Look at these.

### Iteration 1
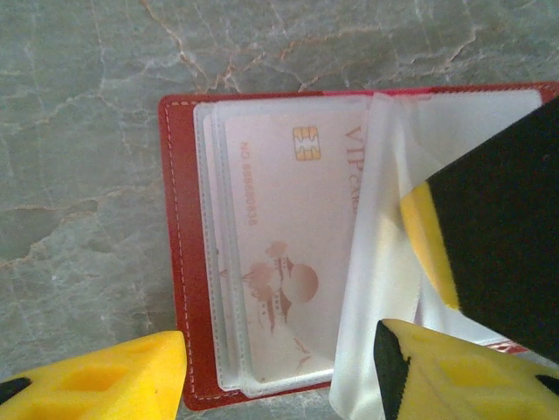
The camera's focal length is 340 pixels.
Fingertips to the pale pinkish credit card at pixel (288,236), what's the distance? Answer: Roughly 3.3 cm

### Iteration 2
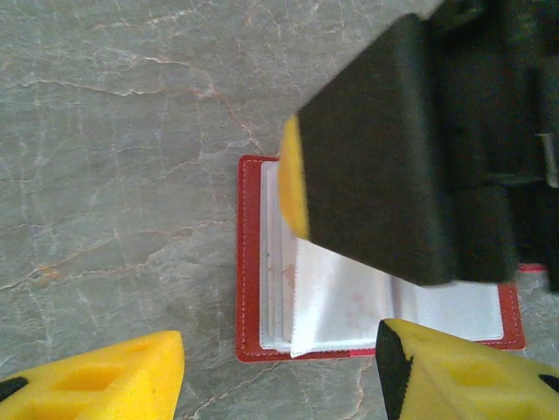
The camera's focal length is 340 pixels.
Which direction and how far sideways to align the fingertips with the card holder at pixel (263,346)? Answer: Left: 0.8 cm

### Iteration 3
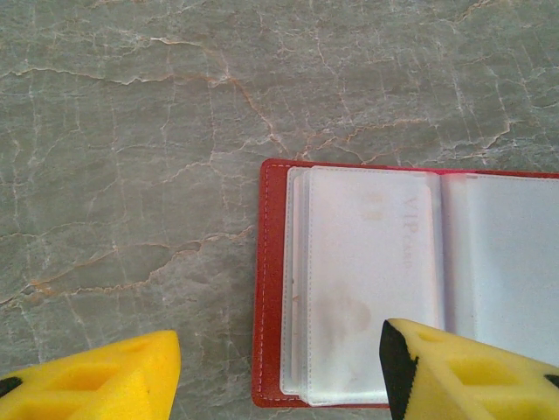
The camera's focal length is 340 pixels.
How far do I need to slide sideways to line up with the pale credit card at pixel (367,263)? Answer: Right: 3.6 cm

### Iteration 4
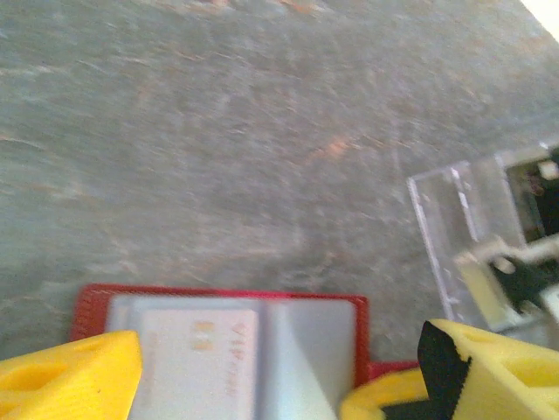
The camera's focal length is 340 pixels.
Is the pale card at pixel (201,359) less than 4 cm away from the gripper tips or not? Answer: No
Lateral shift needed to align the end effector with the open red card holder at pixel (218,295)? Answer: Left: 3.0 cm
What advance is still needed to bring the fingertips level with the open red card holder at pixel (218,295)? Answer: Roughly 6.3 cm

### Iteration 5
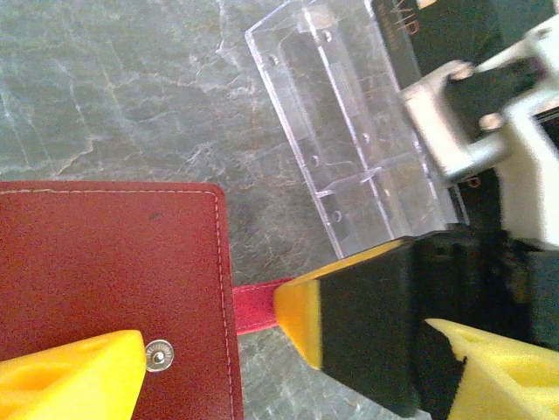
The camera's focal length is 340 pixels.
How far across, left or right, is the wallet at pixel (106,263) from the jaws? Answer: Left: 4.8 cm
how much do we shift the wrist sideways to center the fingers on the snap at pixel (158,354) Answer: Left: 3.5 cm
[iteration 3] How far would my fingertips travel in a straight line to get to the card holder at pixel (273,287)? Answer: Roughly 5.3 cm
